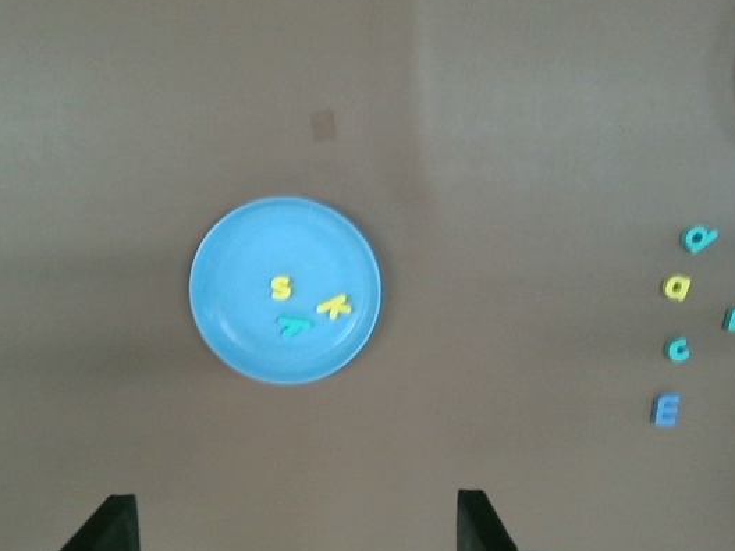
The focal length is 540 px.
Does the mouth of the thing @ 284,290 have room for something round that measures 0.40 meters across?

no

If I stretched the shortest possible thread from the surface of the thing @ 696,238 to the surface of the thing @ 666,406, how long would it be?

0.16 meters

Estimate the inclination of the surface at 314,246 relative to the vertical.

88 deg

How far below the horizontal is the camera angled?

78 deg

